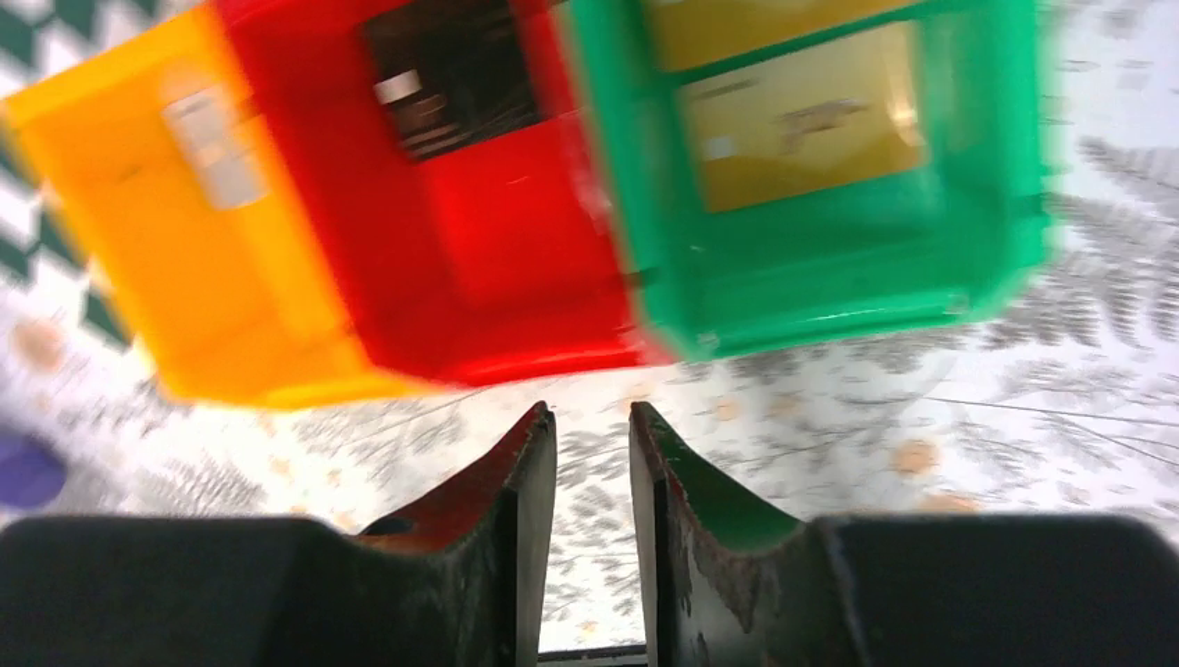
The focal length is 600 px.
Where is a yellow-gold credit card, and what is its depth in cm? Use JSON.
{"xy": [800, 118], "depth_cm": 23.8}
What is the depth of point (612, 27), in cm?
18.0
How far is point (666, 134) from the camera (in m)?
0.238
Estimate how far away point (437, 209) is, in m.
0.294
